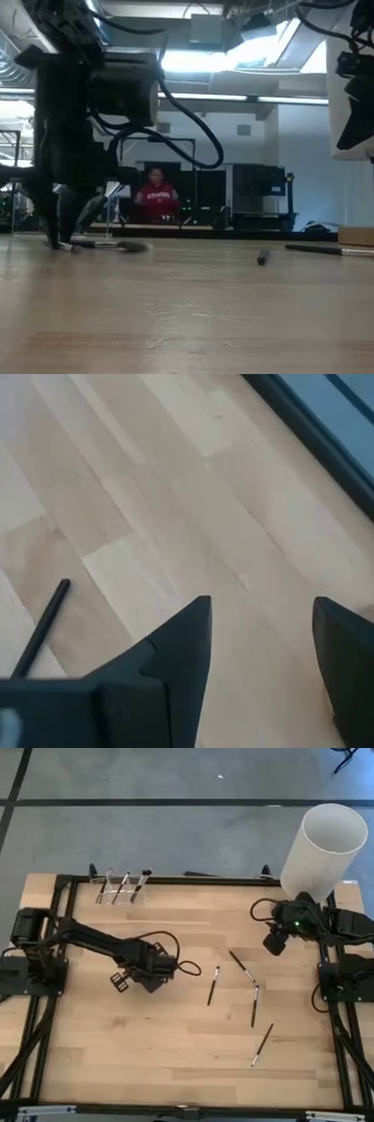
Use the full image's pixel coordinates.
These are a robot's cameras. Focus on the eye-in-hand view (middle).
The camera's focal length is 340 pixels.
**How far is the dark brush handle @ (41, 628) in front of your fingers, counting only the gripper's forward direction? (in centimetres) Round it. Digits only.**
10

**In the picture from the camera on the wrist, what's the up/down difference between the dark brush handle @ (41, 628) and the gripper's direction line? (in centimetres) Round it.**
down: 7

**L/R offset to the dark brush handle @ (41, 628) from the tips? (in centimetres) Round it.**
left: 14

